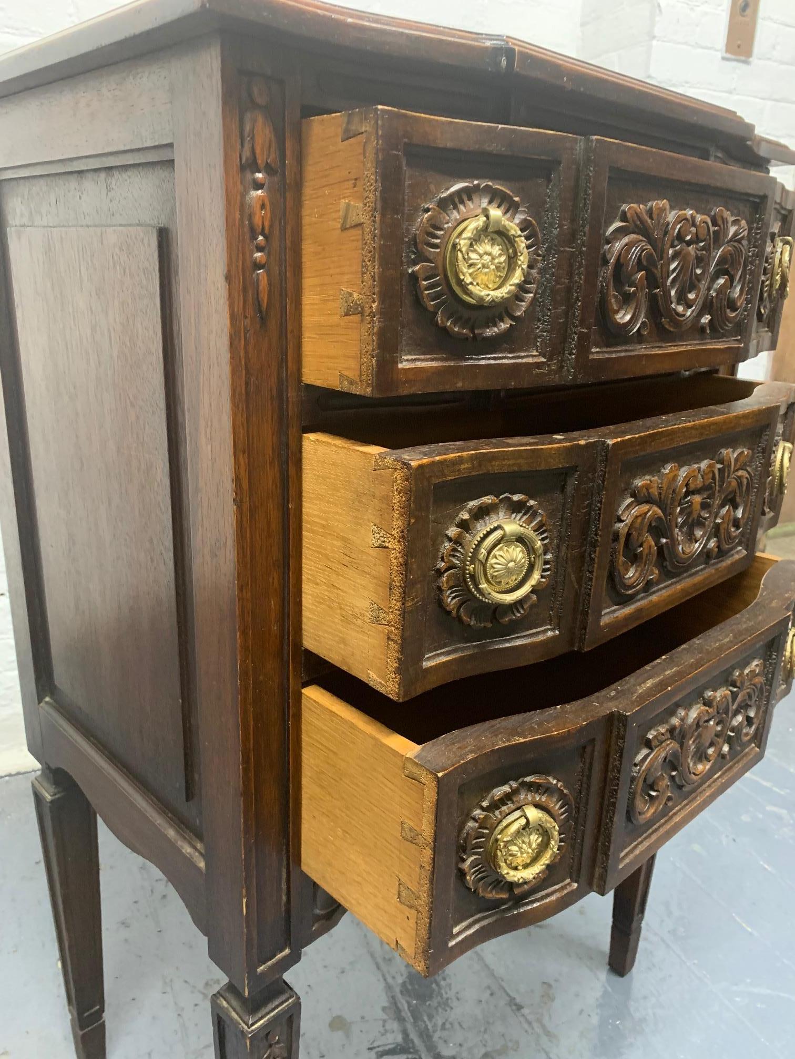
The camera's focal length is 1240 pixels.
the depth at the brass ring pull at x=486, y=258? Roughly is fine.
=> about 27 inches
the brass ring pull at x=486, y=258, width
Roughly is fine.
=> about 2 inches
